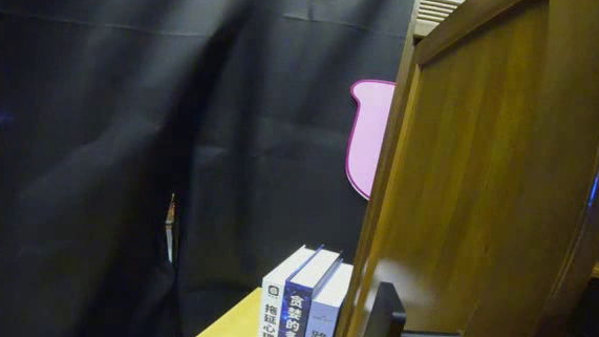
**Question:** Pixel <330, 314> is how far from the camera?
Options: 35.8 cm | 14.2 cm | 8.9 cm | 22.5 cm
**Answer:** 35.8 cm

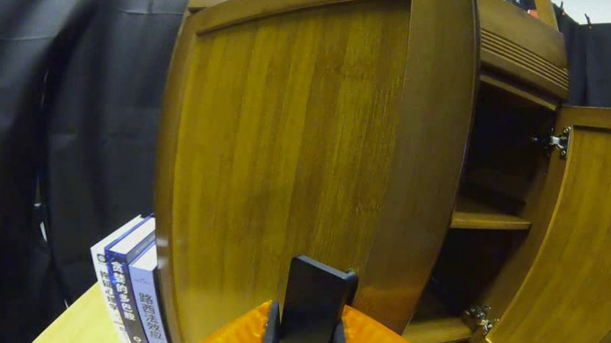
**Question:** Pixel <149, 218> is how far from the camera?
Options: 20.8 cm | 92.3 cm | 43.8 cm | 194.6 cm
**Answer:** 43.8 cm

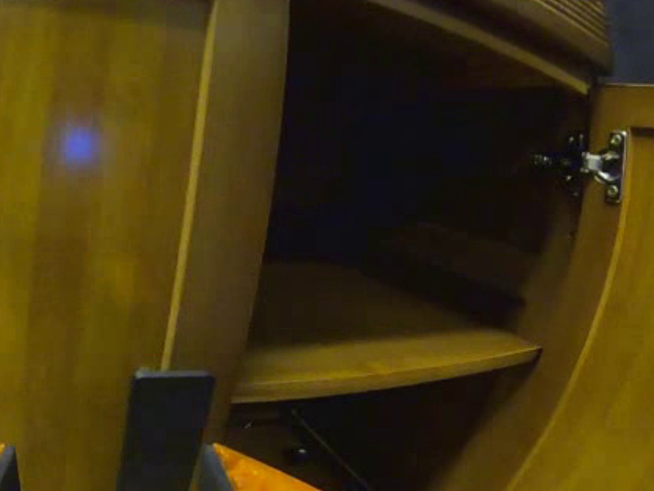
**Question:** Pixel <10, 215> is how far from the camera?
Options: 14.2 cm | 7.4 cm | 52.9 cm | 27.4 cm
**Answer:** 14.2 cm

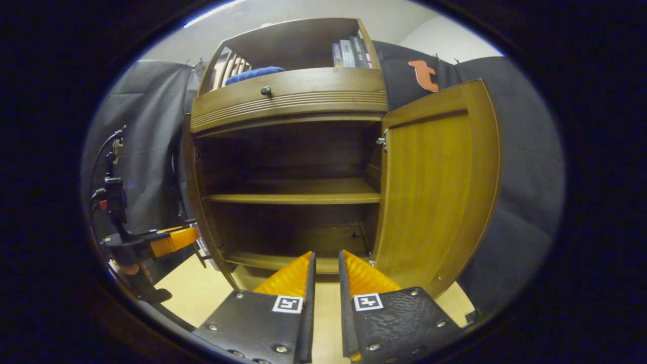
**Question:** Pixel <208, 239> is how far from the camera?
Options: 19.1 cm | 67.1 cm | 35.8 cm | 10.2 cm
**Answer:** 35.8 cm

